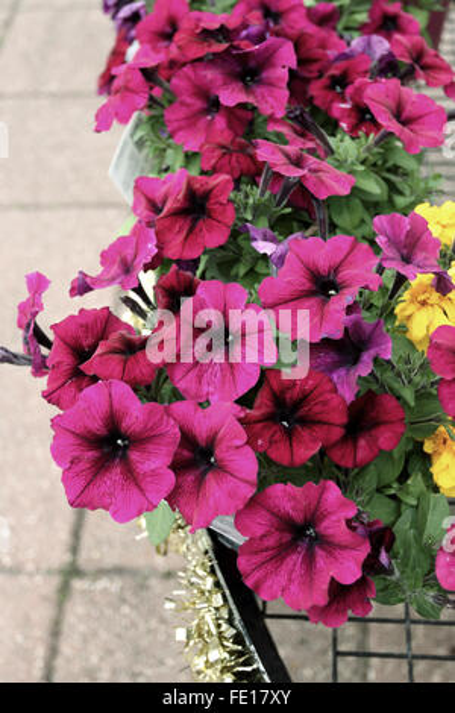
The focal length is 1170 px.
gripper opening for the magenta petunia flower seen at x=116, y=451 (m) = 0.079
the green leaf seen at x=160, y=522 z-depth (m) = 0.761
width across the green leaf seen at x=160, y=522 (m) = 0.018
